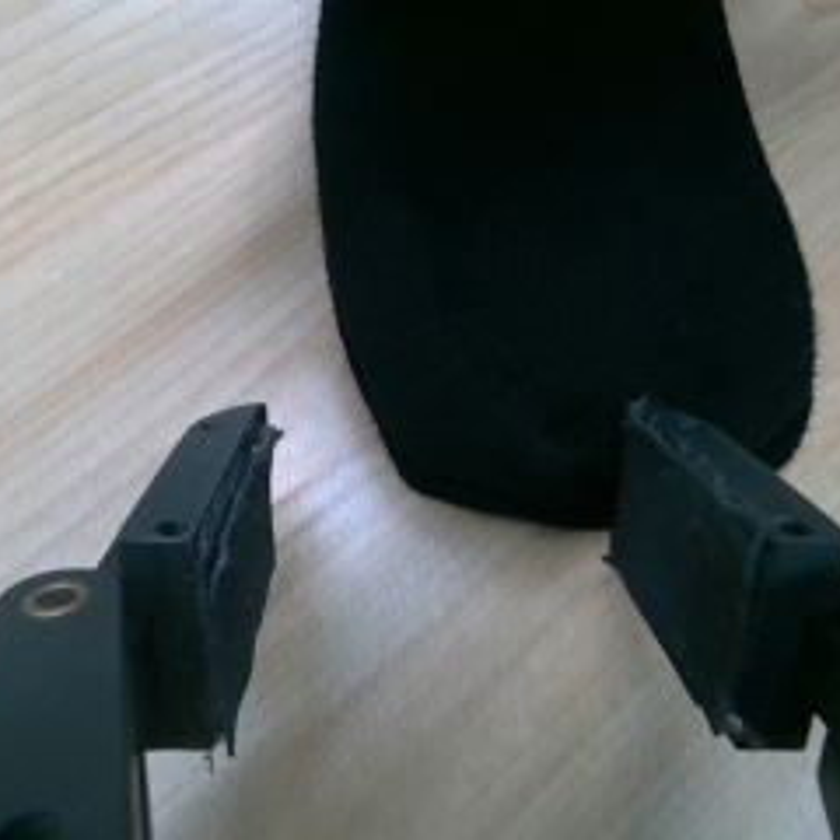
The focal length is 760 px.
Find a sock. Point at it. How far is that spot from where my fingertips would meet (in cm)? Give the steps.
Where the fingertips would meet: at (429, 470), depth ≈ 11.4 cm
Sock: at (568, 274), depth ≈ 12.1 cm
Forward = object depth − fingertip depth = 12.1 − 11.4 = 0.7 cm
Right of the fingertips ≈ 2.3 cm
Down from the fingertips ≈ -3.1 cm
Distance = √(forward² + right² + down²) = √(0.7² + 2.3² + (-3.1)²) = 3.9 cm
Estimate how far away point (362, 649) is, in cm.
11.2
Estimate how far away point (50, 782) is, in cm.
4.8
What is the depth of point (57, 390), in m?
0.128
